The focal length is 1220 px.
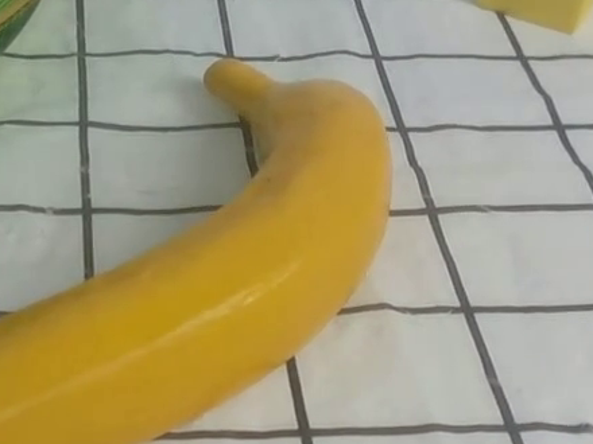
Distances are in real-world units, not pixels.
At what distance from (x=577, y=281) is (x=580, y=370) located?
0.109 feet

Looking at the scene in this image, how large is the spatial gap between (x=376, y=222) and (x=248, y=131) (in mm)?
79

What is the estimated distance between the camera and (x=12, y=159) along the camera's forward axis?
34.7cm

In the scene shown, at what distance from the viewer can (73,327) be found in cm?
24.9

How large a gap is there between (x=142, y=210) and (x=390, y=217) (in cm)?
6.9

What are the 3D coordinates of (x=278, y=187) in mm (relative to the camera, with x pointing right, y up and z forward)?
(-4, 8, 295)

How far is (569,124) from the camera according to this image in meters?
0.391

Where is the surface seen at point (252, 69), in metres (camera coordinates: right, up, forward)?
(-0.013, 0.046, 0.373)

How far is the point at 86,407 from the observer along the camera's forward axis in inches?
9.53

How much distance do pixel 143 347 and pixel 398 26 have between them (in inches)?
8.27

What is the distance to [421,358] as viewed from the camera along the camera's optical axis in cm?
30.5

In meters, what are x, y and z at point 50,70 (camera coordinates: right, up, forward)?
(-0.078, 0.048, 0.384)

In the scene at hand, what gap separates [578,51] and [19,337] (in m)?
0.245

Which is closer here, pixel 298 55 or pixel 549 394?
pixel 549 394

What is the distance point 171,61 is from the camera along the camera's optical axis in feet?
1.299

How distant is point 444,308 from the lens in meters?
0.319

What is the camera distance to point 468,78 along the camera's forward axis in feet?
1.328

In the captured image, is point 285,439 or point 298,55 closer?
point 285,439

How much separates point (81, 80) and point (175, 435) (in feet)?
0.486

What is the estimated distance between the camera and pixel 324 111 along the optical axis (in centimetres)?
32.8
